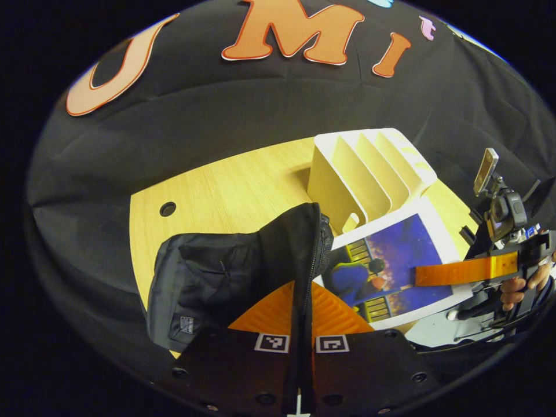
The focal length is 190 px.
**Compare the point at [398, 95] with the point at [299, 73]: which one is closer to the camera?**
the point at [299, 73]

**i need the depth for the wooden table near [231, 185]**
around 0.532 m

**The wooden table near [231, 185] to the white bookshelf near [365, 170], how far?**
around 0.367 m

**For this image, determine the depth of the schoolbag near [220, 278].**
around 0.305 m

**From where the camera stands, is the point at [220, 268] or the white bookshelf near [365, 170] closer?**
the point at [220, 268]

